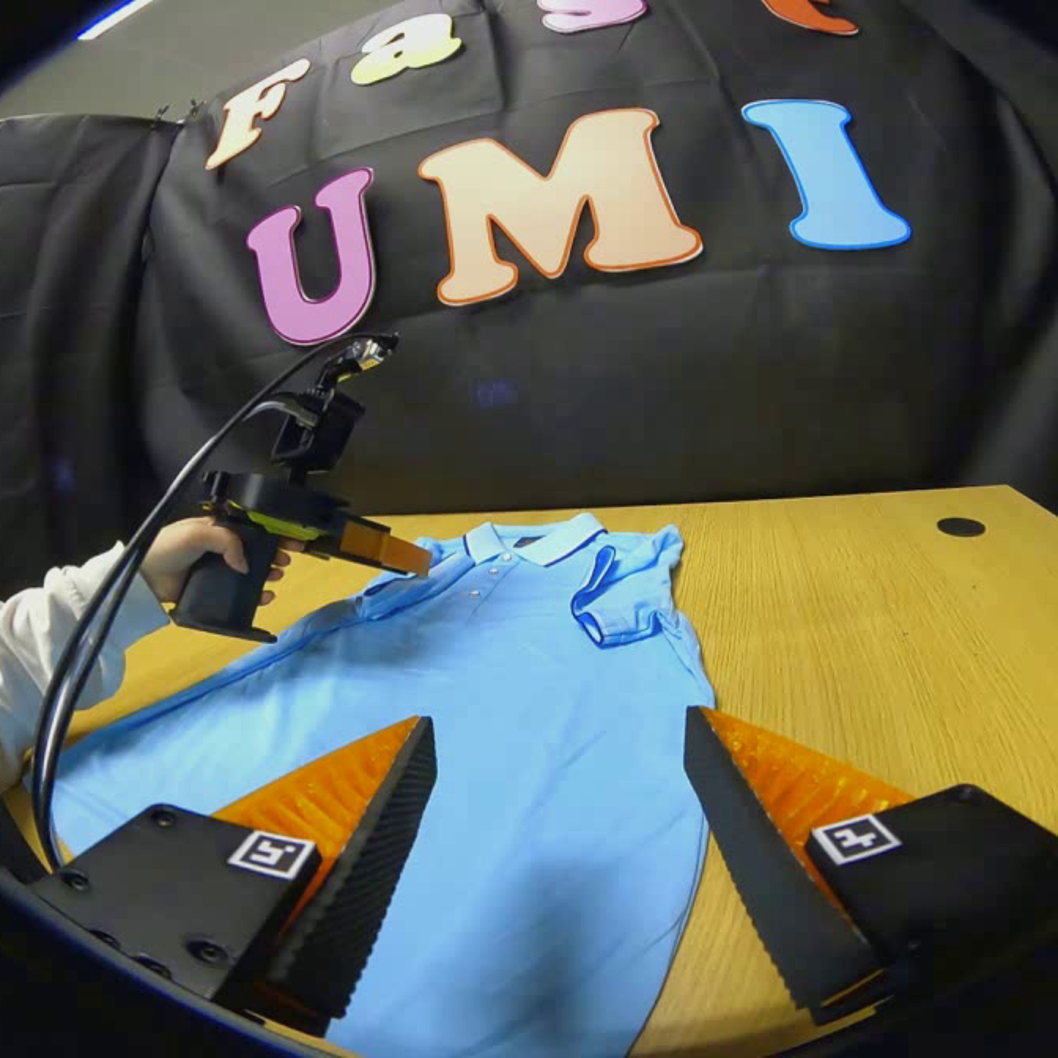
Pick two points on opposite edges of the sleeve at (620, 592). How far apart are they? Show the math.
True size ≈ 8.2 cm
Edges: (572, 606), (669, 579)
Size in the image = √((669 − 572)² + (606 − 579)²) = 101 px
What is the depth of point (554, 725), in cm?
26.8
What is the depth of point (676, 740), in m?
0.237
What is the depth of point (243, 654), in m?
0.370
